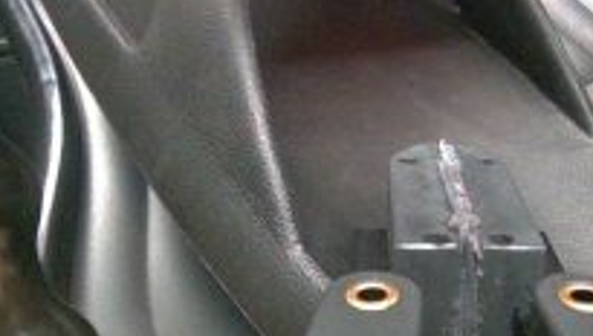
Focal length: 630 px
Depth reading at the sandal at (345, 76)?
17.1 centimetres.
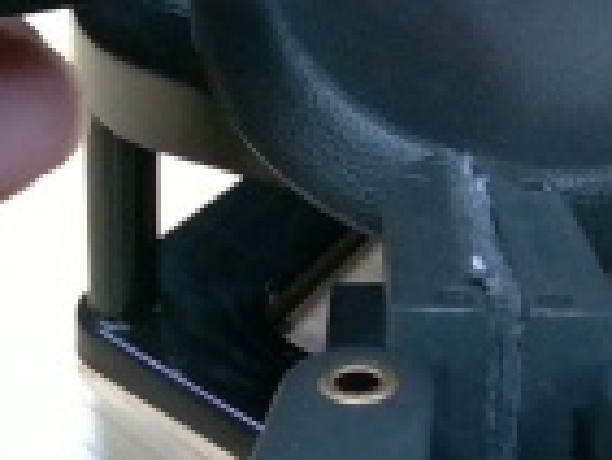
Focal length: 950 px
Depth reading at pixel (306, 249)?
26.7 centimetres.
